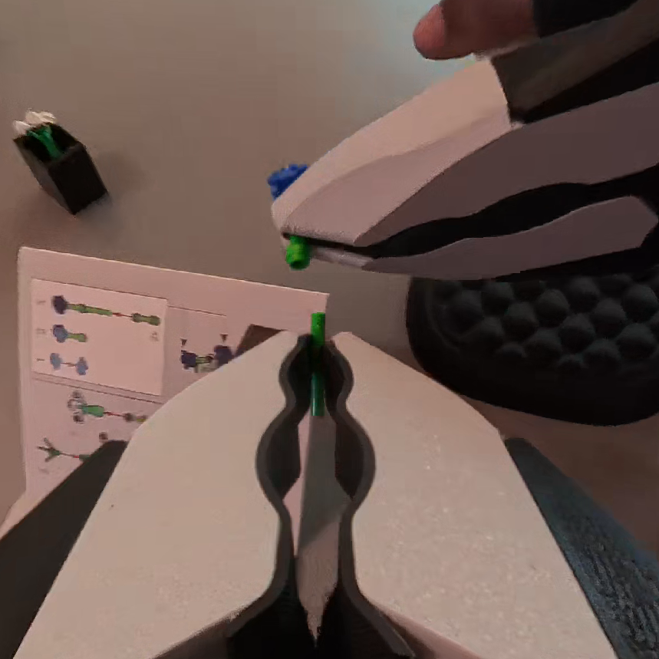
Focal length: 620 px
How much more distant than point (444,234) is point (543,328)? 118 mm
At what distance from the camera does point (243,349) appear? 221 mm
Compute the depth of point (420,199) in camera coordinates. 128 mm
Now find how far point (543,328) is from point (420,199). 157 mm
